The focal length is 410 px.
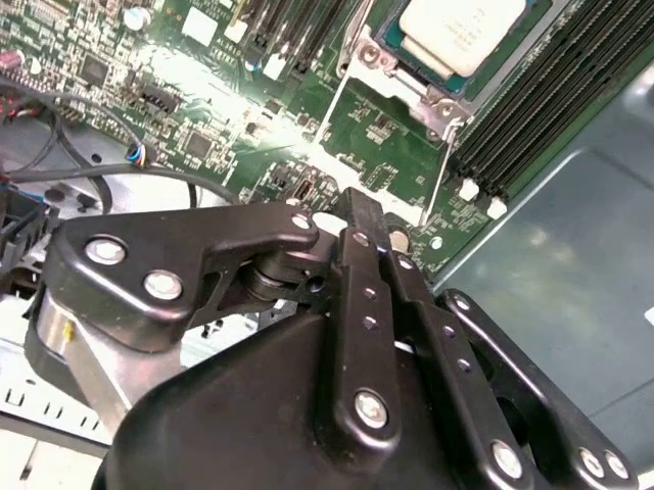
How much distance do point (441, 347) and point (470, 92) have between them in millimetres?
152

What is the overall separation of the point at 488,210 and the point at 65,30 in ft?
0.739

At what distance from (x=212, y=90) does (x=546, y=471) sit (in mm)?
198

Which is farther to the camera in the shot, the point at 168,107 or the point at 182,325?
the point at 168,107

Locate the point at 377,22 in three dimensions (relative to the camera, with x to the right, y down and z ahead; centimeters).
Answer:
(2.3, -9.9, 18.1)

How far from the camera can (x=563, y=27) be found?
18.2 centimetres

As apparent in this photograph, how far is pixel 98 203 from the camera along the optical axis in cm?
25.4

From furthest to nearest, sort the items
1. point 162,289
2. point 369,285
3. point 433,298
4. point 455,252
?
point 455,252 → point 433,298 → point 369,285 → point 162,289

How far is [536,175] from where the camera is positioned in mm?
222

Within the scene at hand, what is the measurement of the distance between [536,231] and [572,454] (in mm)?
150

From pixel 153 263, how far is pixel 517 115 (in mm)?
193

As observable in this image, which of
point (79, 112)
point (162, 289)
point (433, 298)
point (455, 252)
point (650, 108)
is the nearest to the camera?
point (162, 289)

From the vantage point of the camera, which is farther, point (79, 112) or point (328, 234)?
point (79, 112)

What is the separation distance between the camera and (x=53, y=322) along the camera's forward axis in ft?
0.232

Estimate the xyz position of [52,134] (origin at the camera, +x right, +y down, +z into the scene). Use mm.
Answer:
(-140, -56, 205)

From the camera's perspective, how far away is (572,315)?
25.7cm

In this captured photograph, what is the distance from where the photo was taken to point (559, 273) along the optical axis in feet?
0.754

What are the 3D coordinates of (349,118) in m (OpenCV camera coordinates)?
(0.013, -0.063, 0.207)

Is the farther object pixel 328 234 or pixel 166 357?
pixel 328 234

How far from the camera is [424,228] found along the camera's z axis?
24.3 cm

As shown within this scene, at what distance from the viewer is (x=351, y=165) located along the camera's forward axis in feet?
0.726

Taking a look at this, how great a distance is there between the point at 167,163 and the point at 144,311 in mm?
176

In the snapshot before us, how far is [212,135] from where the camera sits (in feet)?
0.697
